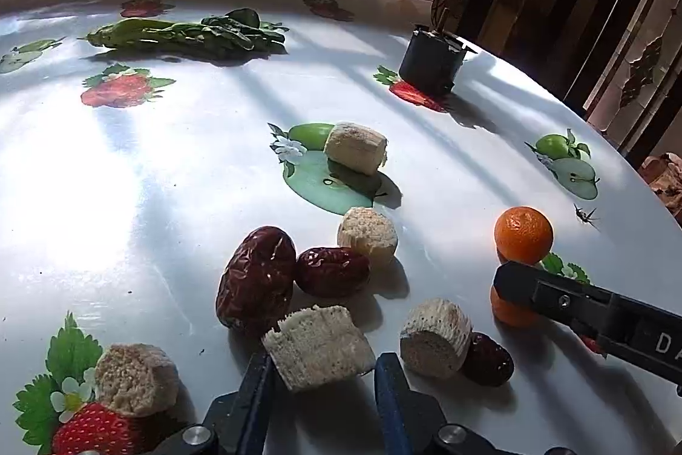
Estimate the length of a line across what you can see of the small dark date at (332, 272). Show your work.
Real size ≈ 2.0 cm
Edge pixels: (332, 247), (332, 297)
Size in the image = 297 - 247 = 50 px
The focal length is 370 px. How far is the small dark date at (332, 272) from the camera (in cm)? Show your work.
Depth = focal length · real size / size in the image = 370 · 2.0 / 50 = 14.8 cm
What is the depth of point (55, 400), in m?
0.10
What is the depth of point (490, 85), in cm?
39.3
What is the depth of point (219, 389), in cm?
12.2
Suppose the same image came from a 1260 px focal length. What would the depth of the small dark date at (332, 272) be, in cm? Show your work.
Depth = focal length · real size / size in the image = 1260 · 2.0 / 50 = 50.4 cm
